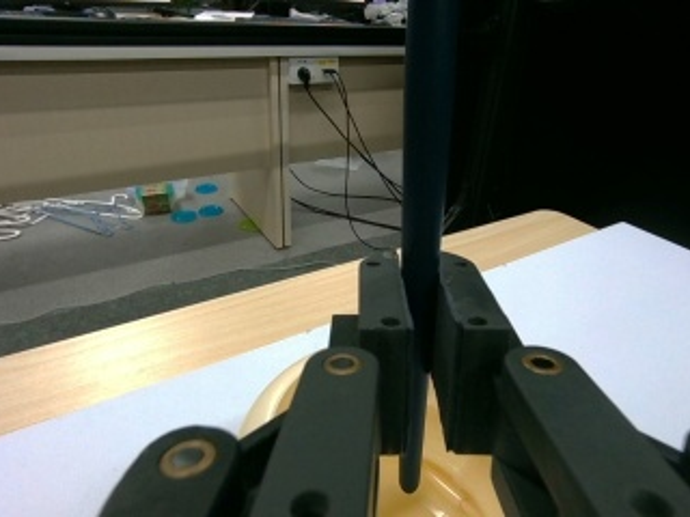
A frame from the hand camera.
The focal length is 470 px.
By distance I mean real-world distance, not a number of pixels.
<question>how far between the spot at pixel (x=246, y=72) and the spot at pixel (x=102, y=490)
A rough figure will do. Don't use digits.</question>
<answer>fifty-two inches</answer>
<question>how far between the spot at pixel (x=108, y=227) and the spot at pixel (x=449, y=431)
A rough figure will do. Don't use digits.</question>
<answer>eighty inches</answer>
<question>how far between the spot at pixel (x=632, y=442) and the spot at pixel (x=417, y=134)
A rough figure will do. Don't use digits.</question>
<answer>two inches</answer>
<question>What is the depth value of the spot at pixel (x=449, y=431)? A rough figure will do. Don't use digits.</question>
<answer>three inches</answer>
